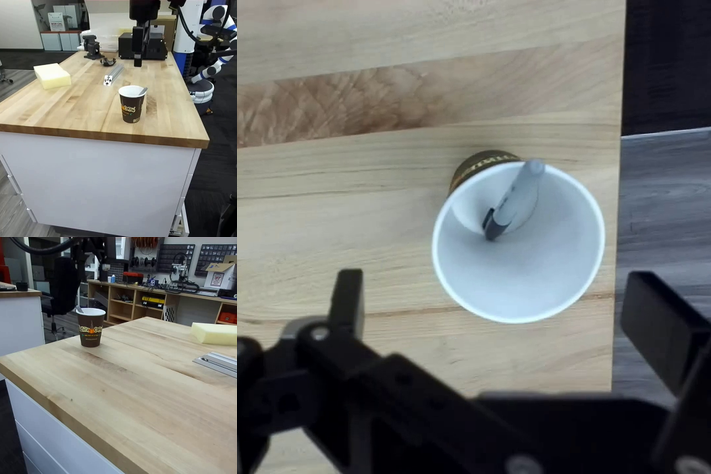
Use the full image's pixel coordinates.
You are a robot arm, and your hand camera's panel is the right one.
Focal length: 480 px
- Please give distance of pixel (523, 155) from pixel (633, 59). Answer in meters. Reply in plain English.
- Taking depth into account, pixel (523, 155) and pixel (633, 59) are 0.98m apart.
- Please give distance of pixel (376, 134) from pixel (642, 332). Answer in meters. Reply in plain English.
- Taking depth into account, pixel (376, 134) and pixel (642, 332) are 0.23m apart.
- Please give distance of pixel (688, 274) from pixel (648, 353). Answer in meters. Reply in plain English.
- Taking depth into account, pixel (688, 274) and pixel (648, 353) are 1.37m apart.
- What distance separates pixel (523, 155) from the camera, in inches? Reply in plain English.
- The camera is separated from pixel (523, 155) by 14in.
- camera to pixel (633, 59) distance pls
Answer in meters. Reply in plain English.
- Pixel (633, 59) sits 1.20m from the camera.
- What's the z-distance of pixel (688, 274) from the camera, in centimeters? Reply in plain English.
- Pixel (688, 274) lies at roughly 142cm from the camera.
